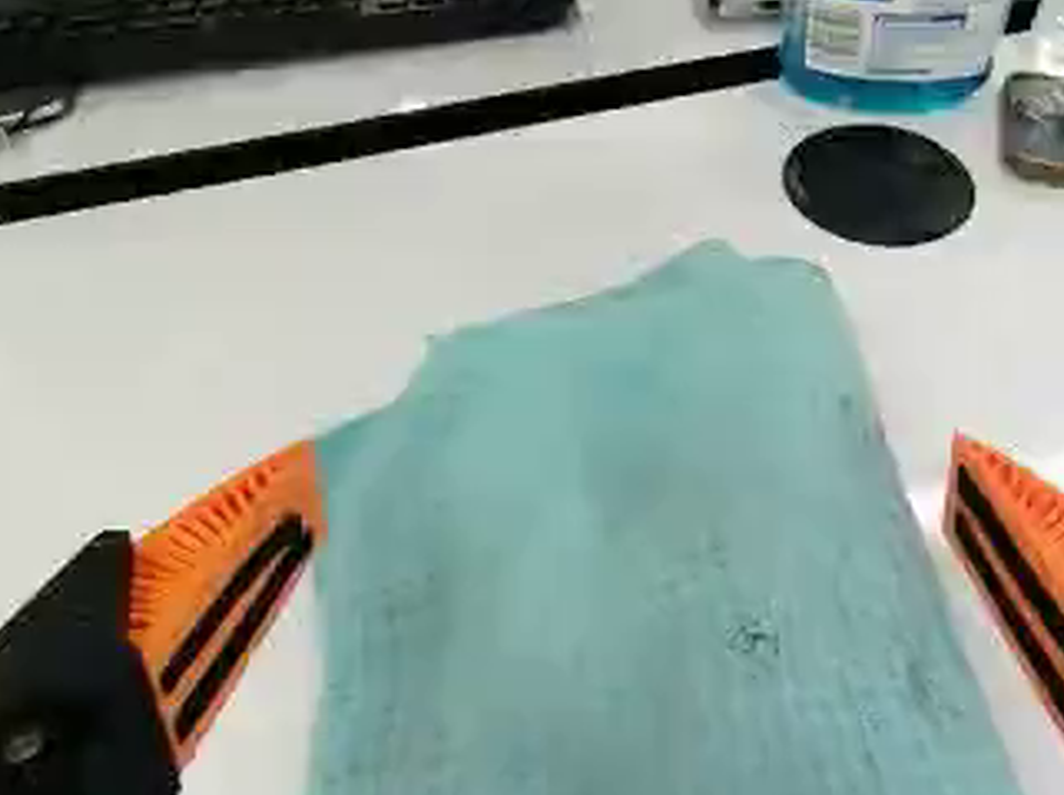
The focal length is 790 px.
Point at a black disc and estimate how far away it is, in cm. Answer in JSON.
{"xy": [863, 180], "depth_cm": 38.1}
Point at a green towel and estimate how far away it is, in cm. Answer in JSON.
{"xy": [664, 783], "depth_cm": 19.4}
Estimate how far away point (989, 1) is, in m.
0.369
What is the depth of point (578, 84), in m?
0.443
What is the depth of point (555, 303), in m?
0.339
